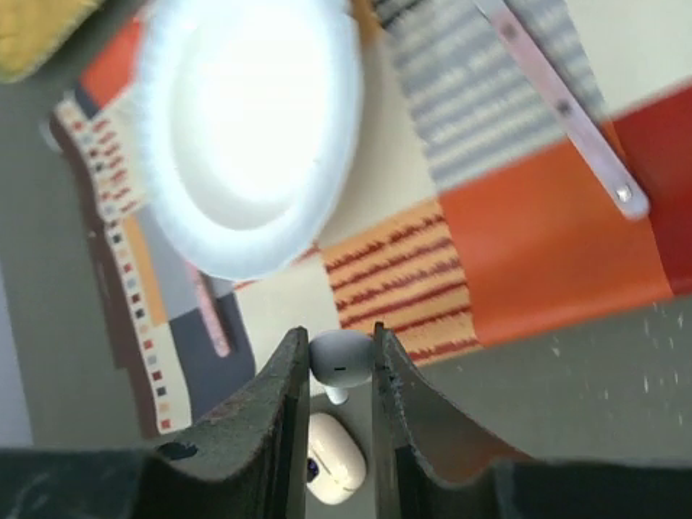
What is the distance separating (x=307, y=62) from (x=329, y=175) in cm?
8.1

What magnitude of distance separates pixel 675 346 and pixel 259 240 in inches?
8.87

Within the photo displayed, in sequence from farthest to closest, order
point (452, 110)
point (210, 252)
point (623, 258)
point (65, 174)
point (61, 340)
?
1. point (61, 340)
2. point (65, 174)
3. point (210, 252)
4. point (452, 110)
5. point (623, 258)

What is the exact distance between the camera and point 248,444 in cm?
7.7

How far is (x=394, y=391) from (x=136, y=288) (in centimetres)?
44.3

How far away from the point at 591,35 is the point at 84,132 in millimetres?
436

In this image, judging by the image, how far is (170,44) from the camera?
1.262 ft

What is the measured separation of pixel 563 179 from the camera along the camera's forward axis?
0.851 ft

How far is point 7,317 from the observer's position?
69.8 cm

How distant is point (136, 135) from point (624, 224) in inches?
12.84

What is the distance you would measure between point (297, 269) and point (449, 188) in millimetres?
122

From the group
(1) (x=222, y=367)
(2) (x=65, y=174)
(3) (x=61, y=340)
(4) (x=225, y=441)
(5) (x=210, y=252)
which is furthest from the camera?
(3) (x=61, y=340)

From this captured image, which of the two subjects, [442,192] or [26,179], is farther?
[26,179]

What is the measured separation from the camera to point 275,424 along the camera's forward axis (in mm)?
87

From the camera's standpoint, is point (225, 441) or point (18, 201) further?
point (18, 201)

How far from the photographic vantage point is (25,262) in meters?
0.64

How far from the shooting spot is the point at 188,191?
1.284 feet

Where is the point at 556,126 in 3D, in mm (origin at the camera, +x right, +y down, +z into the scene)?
(97, -62, 260)

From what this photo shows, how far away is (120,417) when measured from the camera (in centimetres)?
53.7

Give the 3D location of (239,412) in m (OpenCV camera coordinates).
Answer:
(-0.017, 0.025, 0.091)

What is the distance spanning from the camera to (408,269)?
0.32 m

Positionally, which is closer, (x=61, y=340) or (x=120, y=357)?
(x=120, y=357)

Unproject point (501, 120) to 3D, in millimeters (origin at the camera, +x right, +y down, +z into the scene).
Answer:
(76, -68, 277)
